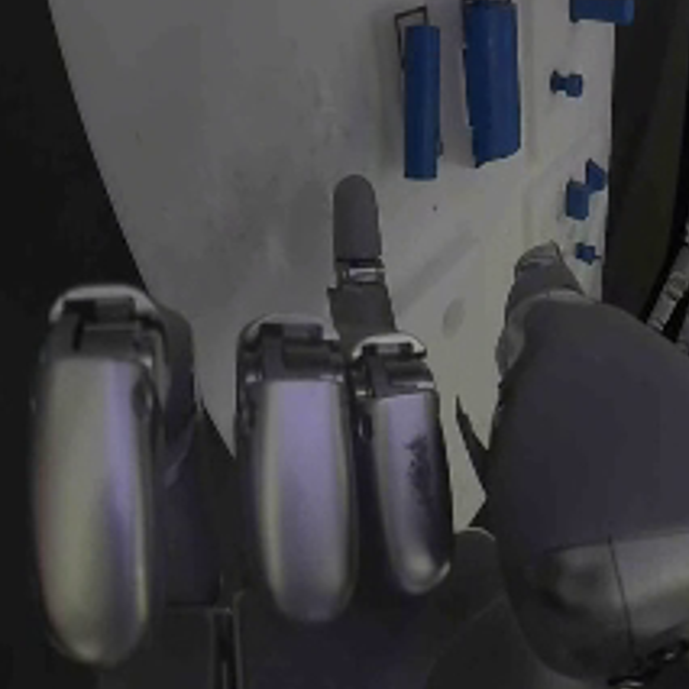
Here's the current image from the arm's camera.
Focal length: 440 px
Is the spot at pixel (69, 150) or the blocks @ (493, 85) the nearer one?
the spot at pixel (69, 150)
From the camera's point of view, is the spot at pixel (609, 173) or the spot at pixel (402, 1) farther away?
the spot at pixel (609, 173)
Which is nearest the camera out of the spot at pixel (444, 221) and the spot at pixel (674, 137)?
the spot at pixel (444, 221)
How far away from the viewer does the spot at pixel (202, 108) sit?
about 13.3 cm
How far does the camera sit from the spot at pixel (460, 312)?
about 24.1 cm
